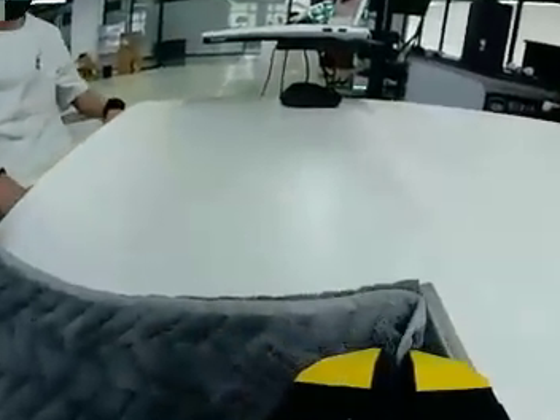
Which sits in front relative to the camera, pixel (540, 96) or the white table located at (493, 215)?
The white table located at (493, 215) is the nearer one.
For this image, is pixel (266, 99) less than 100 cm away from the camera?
Yep
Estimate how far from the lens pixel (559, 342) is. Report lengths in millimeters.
120 mm or so.
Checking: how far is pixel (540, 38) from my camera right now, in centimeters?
Pixel (540, 38) sits about 271.0 cm away.
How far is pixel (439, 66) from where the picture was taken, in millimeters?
Pixel (439, 66) sits about 2199 mm away.
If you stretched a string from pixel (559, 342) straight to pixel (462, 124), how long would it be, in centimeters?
About 46.1 cm, straight-line.
